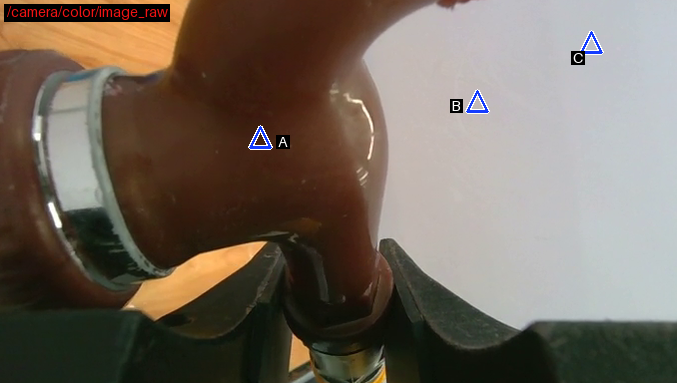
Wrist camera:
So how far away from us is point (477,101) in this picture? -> 82.3 cm
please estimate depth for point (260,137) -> 7.3 cm
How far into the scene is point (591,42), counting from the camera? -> 73.9 cm
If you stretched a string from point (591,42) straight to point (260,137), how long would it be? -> 84.4 cm
